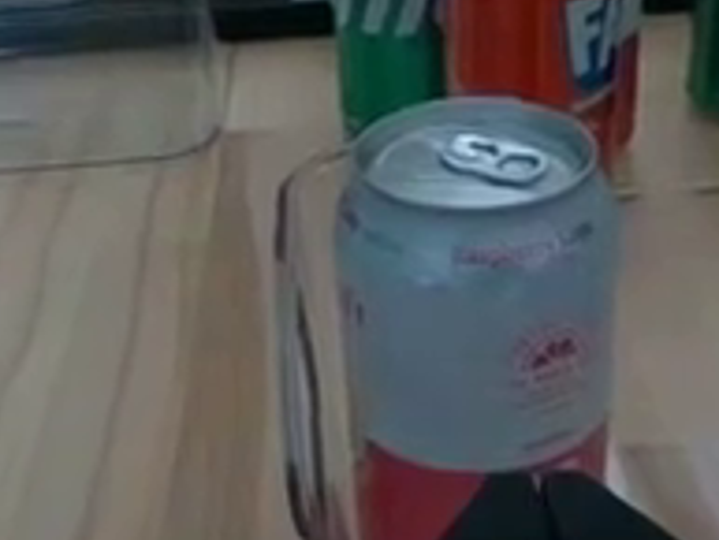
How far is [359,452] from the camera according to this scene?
29.5 cm

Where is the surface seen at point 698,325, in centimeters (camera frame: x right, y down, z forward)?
(12.1, 2.0, 42.4)

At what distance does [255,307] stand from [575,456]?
0.200 m

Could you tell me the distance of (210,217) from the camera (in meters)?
0.517

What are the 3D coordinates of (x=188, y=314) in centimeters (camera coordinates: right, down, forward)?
(-6.3, 1.7, 45.4)

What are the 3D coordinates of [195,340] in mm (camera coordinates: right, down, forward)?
(-59, 26, 439)

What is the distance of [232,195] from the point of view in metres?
0.533

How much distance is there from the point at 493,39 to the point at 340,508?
17.9cm

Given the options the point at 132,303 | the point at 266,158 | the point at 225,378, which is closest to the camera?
the point at 225,378

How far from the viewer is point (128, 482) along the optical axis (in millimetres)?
374

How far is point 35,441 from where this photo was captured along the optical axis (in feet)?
1.298

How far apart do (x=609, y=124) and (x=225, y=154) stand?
192 mm

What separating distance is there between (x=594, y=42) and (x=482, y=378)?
0.211 meters

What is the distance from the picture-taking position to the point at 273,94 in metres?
0.623

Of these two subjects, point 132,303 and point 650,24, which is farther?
point 650,24

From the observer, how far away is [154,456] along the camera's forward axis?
1.259 feet

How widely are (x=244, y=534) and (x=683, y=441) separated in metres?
0.139

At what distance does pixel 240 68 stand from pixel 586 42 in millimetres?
273

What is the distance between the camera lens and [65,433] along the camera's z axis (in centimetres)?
39.7

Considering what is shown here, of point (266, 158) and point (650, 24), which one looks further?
point (650, 24)

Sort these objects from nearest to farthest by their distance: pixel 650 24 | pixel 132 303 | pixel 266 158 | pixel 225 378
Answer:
pixel 225 378, pixel 132 303, pixel 266 158, pixel 650 24

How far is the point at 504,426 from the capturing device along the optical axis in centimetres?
26.7

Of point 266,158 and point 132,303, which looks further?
point 266,158
